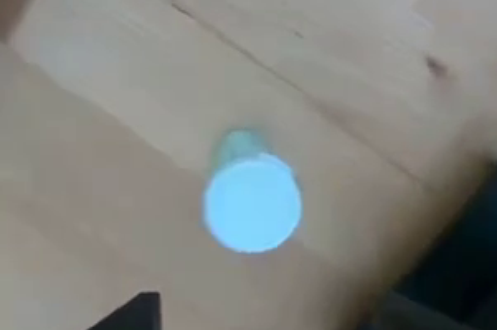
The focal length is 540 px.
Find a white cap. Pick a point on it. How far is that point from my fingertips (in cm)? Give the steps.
Where the fingertips would meet: pixel (277, 316), depth ~ 10.9 cm
White cap: pixel (251, 197), depth ~ 14.5 cm
Forward = object depth - fingertip depth = 14.5 - 10.9 = 3.6 cm
Right of the fingertips ~ -0.3 cm
Down from the fingertips ~ -2.6 cm
Distance = sqrt(forward**2 + right**2 + down**2) = sqrt(3.6**2 + (-0.3)**2 + (-2.6)**2) = 4.5 cm
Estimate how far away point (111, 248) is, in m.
0.215
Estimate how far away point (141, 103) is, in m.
0.196
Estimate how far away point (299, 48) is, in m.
0.190
